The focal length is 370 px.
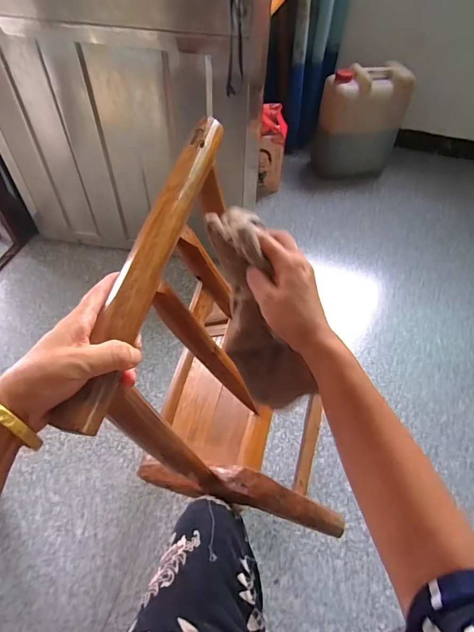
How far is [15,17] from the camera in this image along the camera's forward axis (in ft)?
2.694

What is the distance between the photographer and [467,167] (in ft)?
5.700

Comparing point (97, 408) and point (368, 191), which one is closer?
point (97, 408)

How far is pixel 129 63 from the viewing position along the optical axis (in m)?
0.868

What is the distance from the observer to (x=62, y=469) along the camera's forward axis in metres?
0.889

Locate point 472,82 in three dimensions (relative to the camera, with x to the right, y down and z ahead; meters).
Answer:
(0.950, -0.941, 1.508)

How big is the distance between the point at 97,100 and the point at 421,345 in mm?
1137

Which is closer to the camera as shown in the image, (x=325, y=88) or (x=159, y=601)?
(x=159, y=601)

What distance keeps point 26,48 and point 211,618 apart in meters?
1.163

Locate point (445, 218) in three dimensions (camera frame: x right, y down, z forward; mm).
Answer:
(865, -406, 1550)

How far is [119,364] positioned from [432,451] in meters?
0.941

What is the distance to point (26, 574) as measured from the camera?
75.6cm

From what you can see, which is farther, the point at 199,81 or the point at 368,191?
the point at 368,191

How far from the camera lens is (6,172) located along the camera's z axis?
1.170m

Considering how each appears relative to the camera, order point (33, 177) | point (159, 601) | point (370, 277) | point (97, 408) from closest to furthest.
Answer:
point (97, 408) → point (159, 601) → point (33, 177) → point (370, 277)

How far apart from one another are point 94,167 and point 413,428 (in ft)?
3.775

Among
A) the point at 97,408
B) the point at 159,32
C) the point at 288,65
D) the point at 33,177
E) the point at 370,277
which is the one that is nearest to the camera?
the point at 97,408

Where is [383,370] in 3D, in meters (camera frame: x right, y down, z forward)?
(0.431, 0.159, 1.098)

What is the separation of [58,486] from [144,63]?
999 mm

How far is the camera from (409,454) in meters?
0.300

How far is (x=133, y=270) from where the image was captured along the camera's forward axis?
0.332m

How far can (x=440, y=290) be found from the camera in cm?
128.9

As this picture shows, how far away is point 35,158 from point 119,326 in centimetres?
105.5
